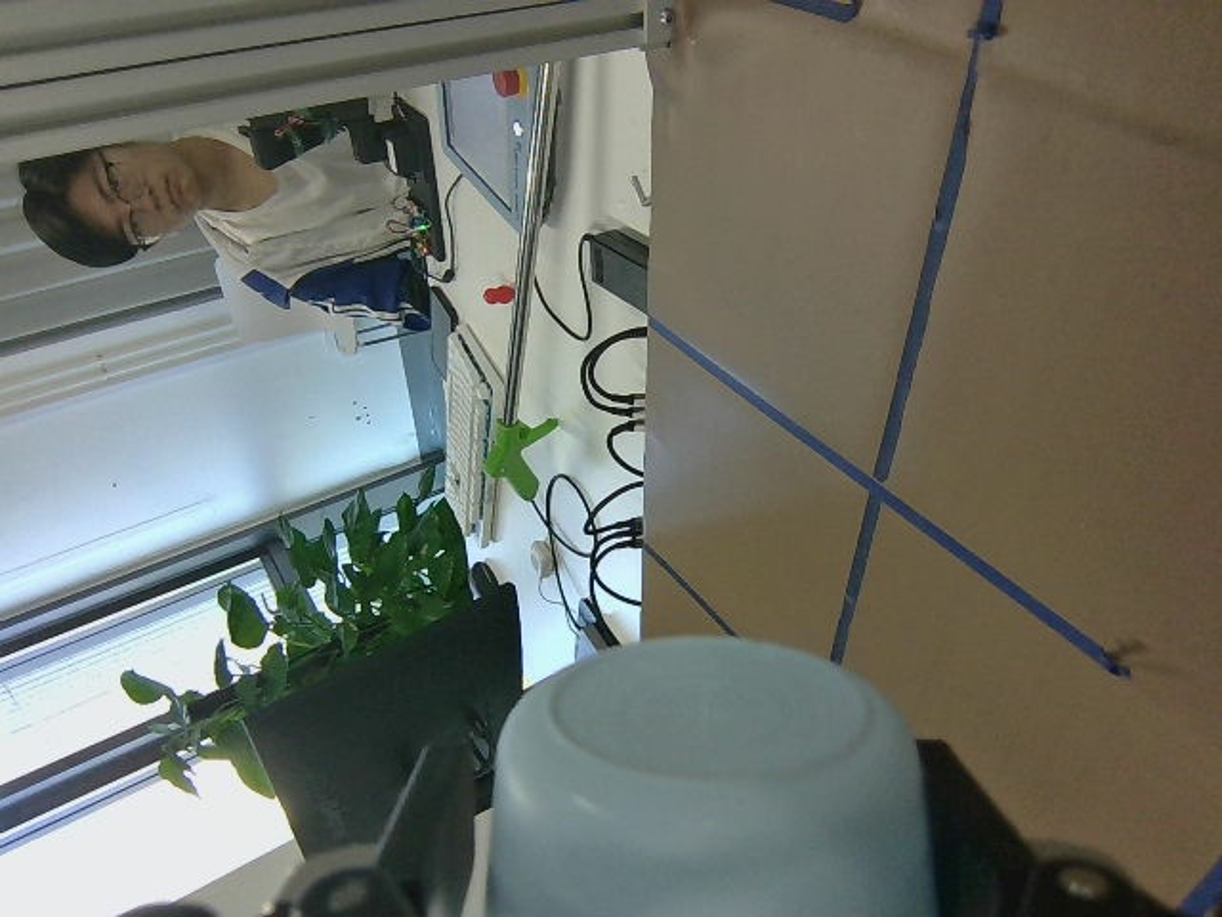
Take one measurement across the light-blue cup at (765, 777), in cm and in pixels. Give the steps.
True span ≈ 6.3 cm
Opposite edges: (497, 777), (919, 777)
Apparent span = 919 − 497 = 422 px
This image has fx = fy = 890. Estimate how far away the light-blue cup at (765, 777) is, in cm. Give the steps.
Distance = focal length × true span ÷ apparent span = 890 × 6.3 ÷ 422 = 13.3 cm
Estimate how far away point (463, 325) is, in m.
1.249
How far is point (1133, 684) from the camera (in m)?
0.425
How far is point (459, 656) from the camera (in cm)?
103.2
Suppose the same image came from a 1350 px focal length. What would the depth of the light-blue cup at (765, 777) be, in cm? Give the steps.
Distance = focal length × true span ÷ apparent span = 1350 × 6.3 ÷ 422 = 20.2 cm
